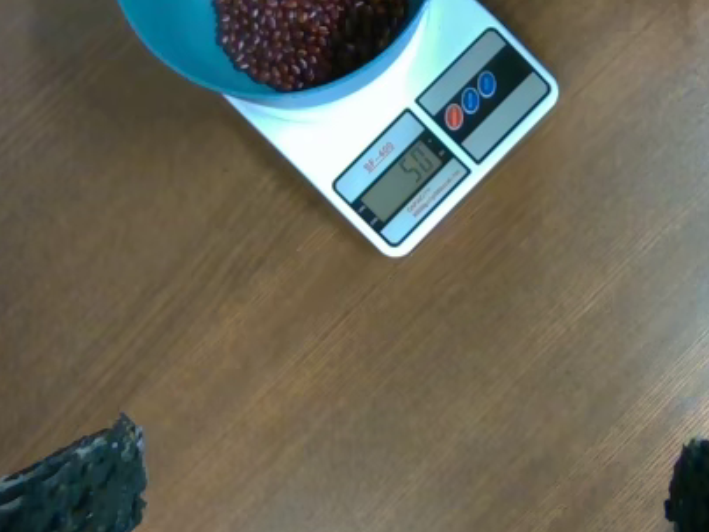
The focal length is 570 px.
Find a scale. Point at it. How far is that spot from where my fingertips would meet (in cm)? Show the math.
Where the fingertips would meet: pixel (412, 466), depth ≈ 9.5 cm
Scale: pixel (393, 148), depth ≈ 35.0 cm
Forward = object depth − fingertip depth = 35.0 − 9.5 = 25.5 cm
Right of the fingertips ≈ -1.4 cm
Down from the fingertips ≈ -10.5 cm
Straight-line distance = √(forward² + right² + down²) = √(25.5² + (-1.4)² + (-10.5)²) = 27.6 cm
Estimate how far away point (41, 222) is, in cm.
37.3
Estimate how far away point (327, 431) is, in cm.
35.7
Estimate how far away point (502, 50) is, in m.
0.354
